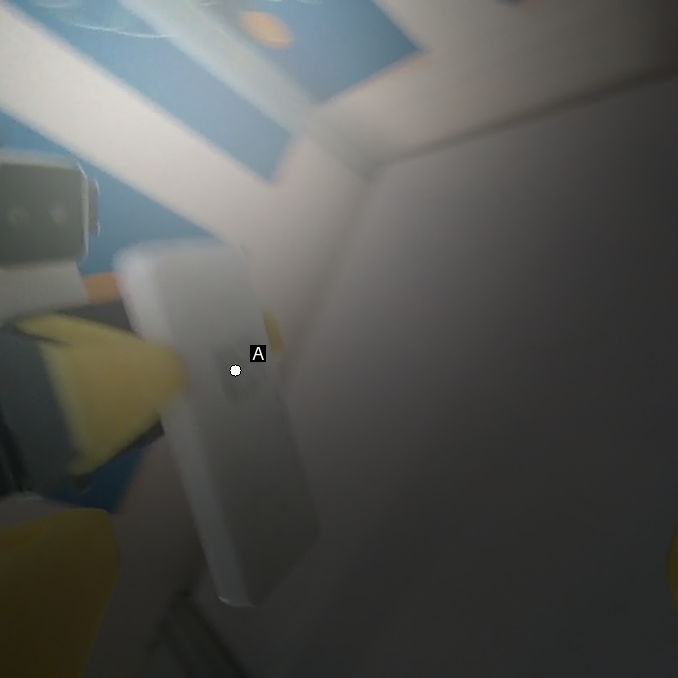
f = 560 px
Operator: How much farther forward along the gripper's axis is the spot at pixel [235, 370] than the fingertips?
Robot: 10.4 cm
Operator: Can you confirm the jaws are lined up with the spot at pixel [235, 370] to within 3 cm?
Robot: No
